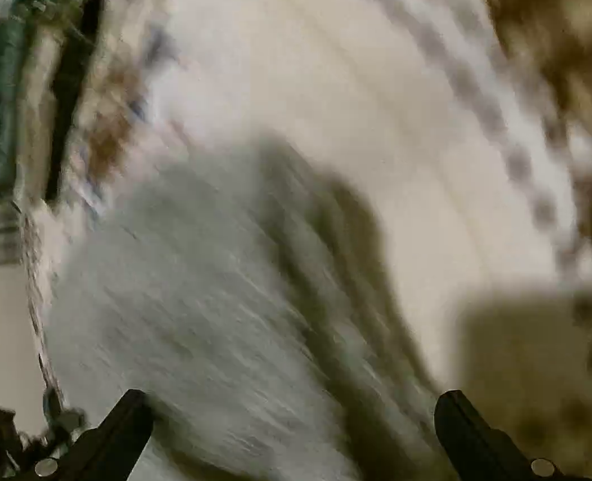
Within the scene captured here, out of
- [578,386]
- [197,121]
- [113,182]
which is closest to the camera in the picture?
[578,386]

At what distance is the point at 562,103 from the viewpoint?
83mm

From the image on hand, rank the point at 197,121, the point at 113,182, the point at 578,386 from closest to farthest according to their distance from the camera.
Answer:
the point at 578,386, the point at 197,121, the point at 113,182

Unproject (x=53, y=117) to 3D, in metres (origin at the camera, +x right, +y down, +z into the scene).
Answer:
(-0.348, -0.194, 0.393)

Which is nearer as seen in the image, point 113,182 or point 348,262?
point 348,262

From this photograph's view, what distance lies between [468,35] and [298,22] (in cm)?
7.5

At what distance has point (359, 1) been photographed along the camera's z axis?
0.389 feet

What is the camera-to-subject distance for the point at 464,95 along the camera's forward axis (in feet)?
0.345

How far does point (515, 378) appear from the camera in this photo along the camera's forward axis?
10.2cm

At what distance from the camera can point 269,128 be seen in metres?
0.154

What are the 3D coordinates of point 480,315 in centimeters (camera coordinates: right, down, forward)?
(6.7, 2.5, 11.1)

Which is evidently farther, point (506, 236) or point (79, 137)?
point (79, 137)

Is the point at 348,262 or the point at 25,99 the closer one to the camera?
the point at 348,262

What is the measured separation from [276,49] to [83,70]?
0.382 m

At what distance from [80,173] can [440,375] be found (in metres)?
0.436

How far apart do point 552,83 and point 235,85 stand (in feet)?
0.465

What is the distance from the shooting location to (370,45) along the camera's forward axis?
0.120 m

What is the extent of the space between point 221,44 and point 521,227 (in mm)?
170

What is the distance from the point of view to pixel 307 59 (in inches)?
5.38

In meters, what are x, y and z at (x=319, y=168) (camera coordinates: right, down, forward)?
(0.010, -0.030, 0.142)

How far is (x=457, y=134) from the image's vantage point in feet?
0.360

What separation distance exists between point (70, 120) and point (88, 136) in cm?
12.1

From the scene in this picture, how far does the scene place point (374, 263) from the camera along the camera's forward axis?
13.5cm
